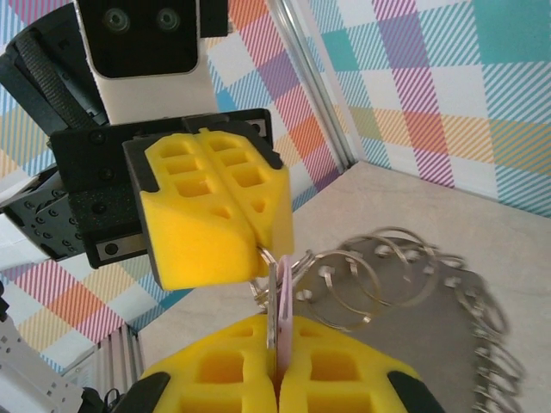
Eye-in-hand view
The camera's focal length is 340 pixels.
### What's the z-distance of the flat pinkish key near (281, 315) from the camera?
7.0 centimeters

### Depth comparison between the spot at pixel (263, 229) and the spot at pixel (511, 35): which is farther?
The spot at pixel (511, 35)

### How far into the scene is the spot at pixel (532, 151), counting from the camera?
49.2 centimeters

